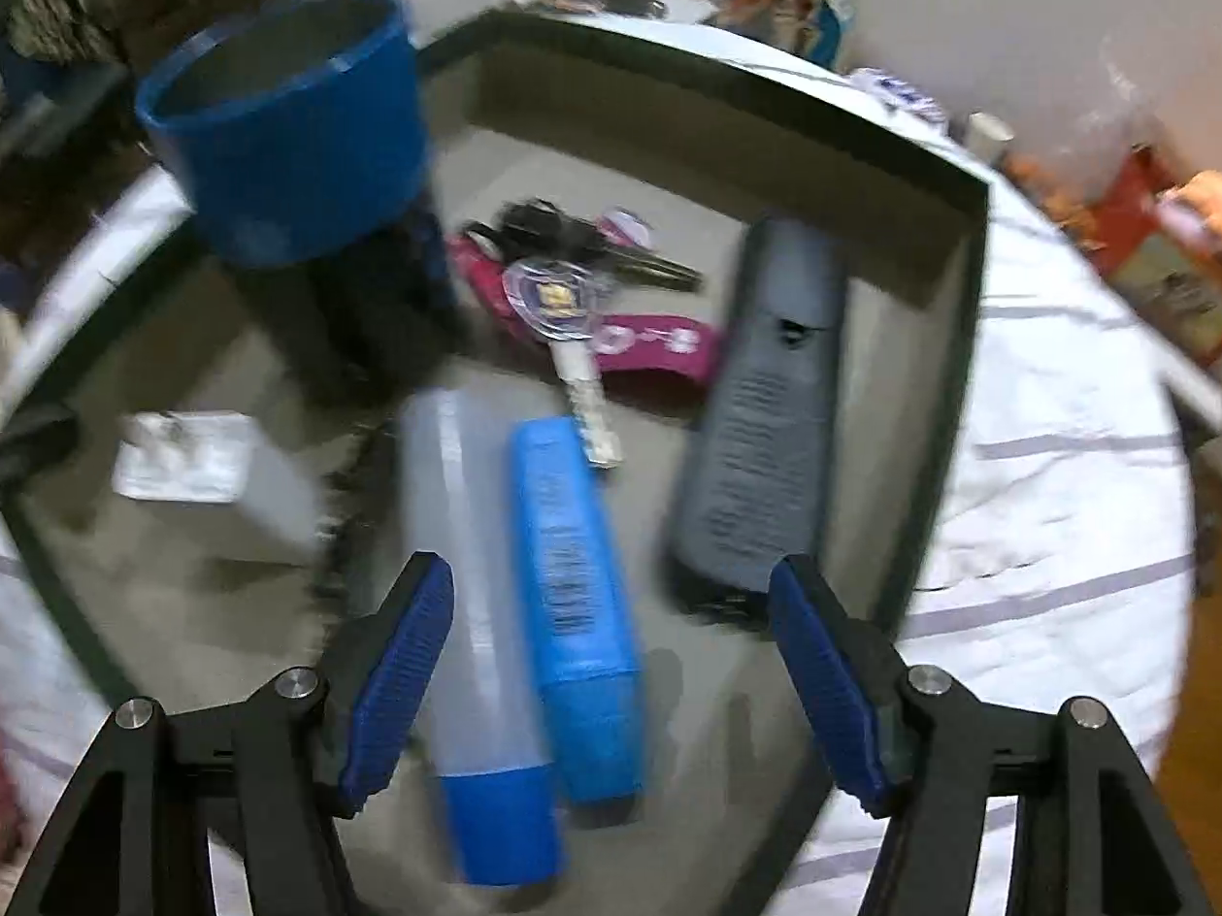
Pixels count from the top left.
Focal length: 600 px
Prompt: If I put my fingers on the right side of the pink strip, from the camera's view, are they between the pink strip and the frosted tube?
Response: no

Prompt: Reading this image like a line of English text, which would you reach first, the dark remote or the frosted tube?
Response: the frosted tube

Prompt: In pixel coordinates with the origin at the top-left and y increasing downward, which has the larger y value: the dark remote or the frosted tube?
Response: the frosted tube

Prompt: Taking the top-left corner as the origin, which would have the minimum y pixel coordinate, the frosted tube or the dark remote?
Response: the dark remote

